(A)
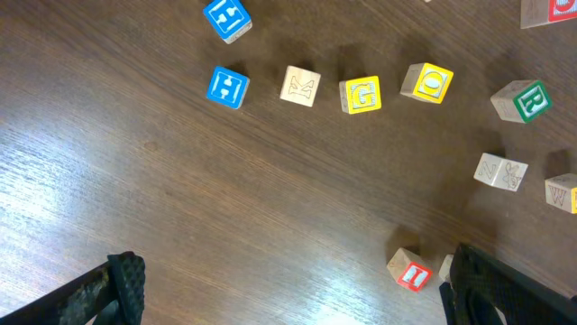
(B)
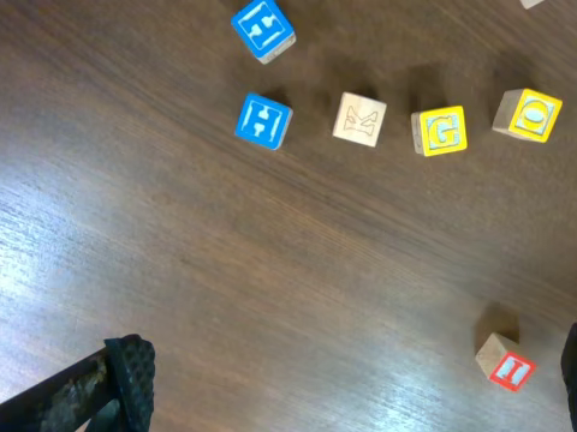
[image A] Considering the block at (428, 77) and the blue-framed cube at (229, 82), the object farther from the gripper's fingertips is the block.
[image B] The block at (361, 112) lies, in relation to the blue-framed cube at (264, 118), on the right side of it in the image.
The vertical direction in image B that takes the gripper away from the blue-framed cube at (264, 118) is down.
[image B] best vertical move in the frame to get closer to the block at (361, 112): up
